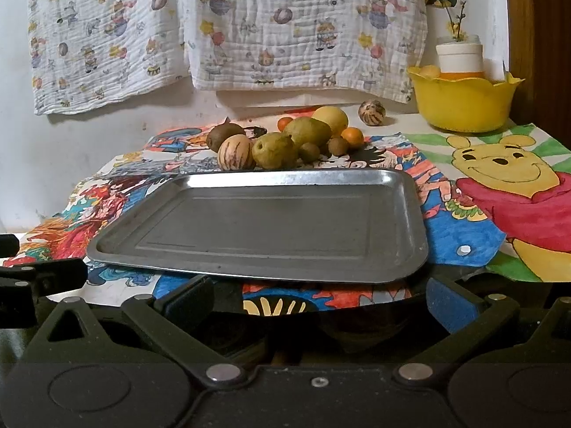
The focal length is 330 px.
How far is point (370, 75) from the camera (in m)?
0.598
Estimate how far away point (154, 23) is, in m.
0.541
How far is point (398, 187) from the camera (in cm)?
33.4
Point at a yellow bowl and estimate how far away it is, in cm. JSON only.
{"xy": [461, 105], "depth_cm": 47.1}
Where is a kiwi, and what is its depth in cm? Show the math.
Pixel: (215, 134)
Endpoints: (208, 147), (237, 124)
Size in pixels = sqrt((237 - 208)**2 + (147 - 124)**2) = 37 px
Real size ~ 5.9 cm
Depth = focal length * real size / size in pixels = 330 * 5.9 / 37 = 52.6 cm
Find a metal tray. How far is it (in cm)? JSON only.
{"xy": [305, 226], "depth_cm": 30.2}
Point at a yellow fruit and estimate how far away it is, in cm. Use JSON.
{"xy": [334, 117], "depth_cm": 52.4}
